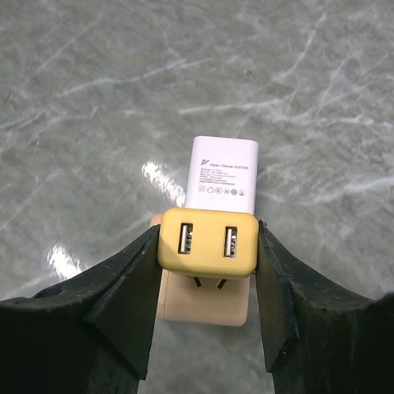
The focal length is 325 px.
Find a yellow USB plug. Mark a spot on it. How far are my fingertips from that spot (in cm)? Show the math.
Where the fingertips would meet: at (207, 234), depth ≈ 14.9 cm
Yellow USB plug: at (207, 239), depth ≈ 13.0 cm
Forward = object depth − fingertip depth = 13.0 − 14.9 = -1.9 cm
Right of the fingertips ≈ 0.0 cm
Down from the fingertips ≈ 0.0 cm
Total distance = √(forward² + right² + down²) = √((-1.9)² + 0.0² + 0.0²) = 1.9 cm
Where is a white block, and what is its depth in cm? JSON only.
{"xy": [225, 173], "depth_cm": 21.4}
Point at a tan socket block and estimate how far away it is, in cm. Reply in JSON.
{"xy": [201, 305], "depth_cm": 17.6}
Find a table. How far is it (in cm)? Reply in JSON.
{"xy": [362, 97], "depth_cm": 26.1}
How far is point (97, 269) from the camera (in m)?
0.095
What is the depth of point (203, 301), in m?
0.177
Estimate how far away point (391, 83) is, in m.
0.264
